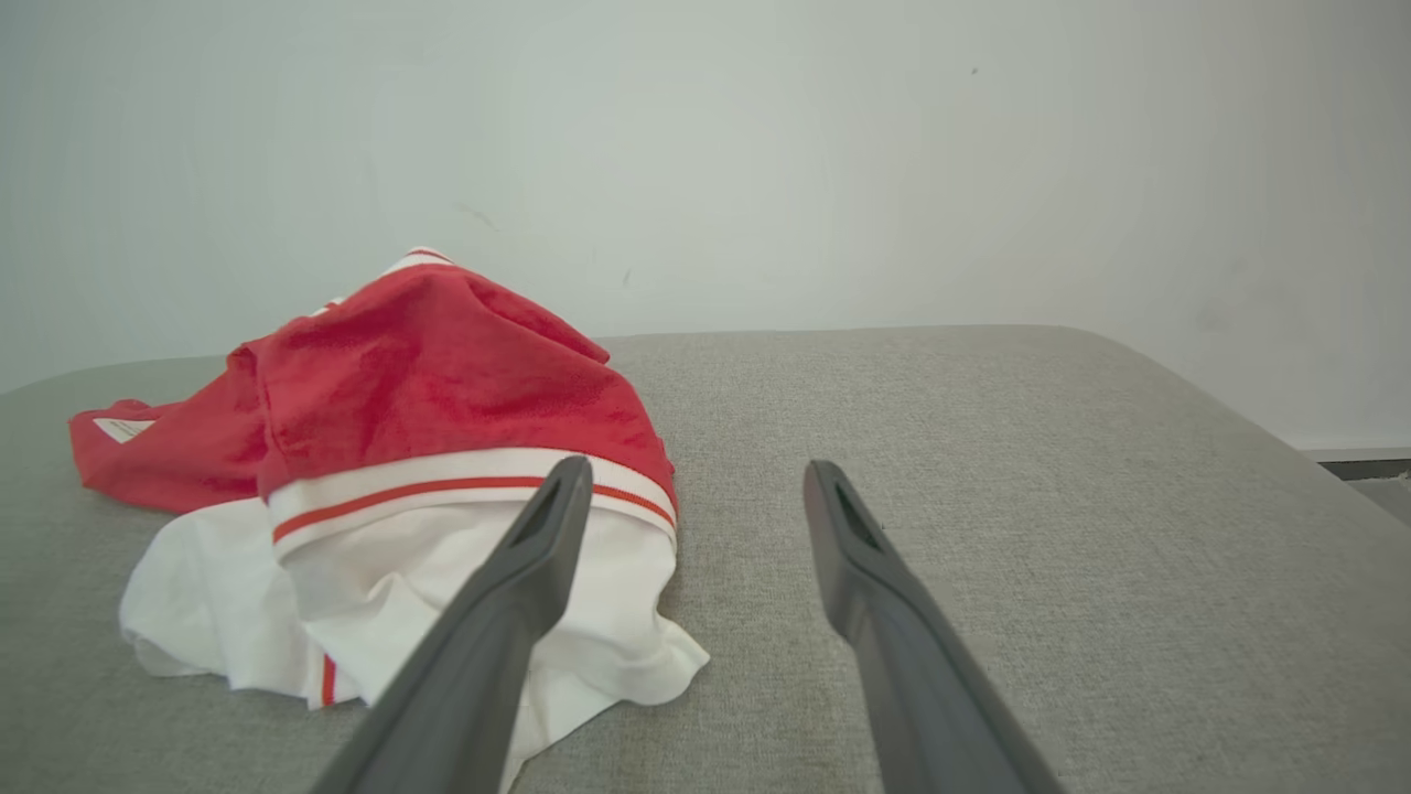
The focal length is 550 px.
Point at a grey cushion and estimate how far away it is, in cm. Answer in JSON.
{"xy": [1163, 575], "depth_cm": 21.7}
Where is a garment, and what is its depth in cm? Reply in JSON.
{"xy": [359, 453], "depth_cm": 16.5}
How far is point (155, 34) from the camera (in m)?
0.537
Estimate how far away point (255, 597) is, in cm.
17.3
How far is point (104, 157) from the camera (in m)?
0.602
